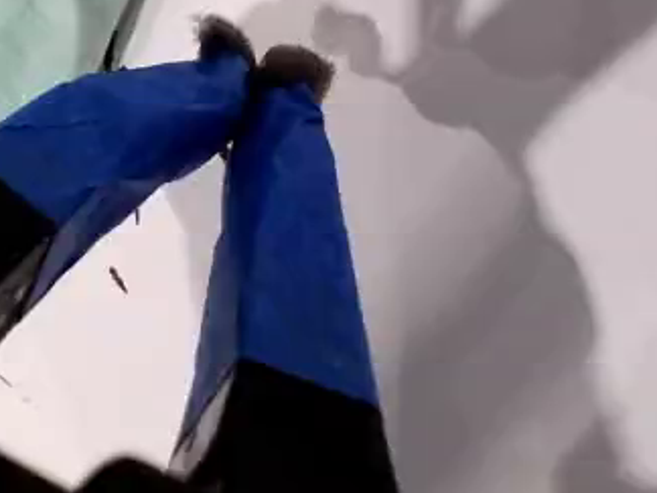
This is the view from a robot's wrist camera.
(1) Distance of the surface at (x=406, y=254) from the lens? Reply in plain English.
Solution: Looks like 197mm.
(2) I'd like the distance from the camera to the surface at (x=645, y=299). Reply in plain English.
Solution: Close to 178mm.
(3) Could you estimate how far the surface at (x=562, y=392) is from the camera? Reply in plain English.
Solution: It's 188mm away.
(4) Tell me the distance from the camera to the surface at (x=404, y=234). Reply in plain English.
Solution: 196mm from the camera.
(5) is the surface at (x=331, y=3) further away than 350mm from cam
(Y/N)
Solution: N.
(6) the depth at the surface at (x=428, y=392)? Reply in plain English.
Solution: Maybe 201mm.
